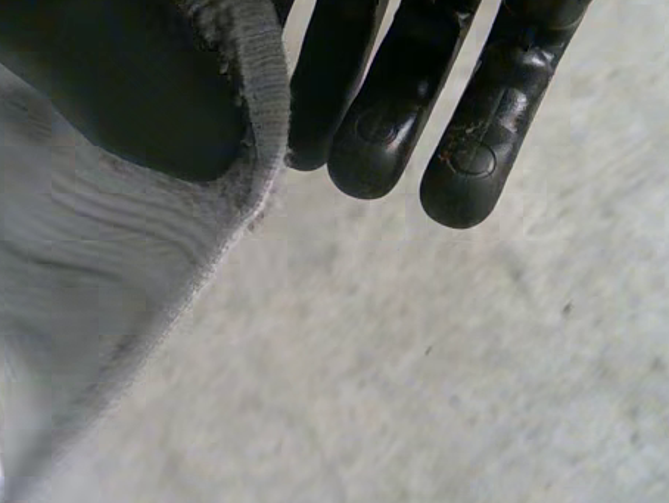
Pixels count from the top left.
Prompt: Checking: how far is the point at <599, 466> from my camera right now?
Response: 63.5 cm

Prompt: Work out how far the point at <520, 459> is from the camera's viewpoint.
Response: 62.8 cm

Prompt: Report the depth value at the point at <622, 219>.
Response: 65.2 cm

Prompt: If you stretched a string from the point at <632, 435> straight to the point at <435, 316>, how long would it be?
Response: 23.8 cm

Prompt: what's the real distance the point at <622, 219> to the point at <599, 466>
Response: 25.9 cm

Prompt: The point at <632, 435>: more than 120 cm from the lens or not? True or false?
Response: false

Prompt: Find the depth of the point at <435, 316>.
Response: 62.5 cm

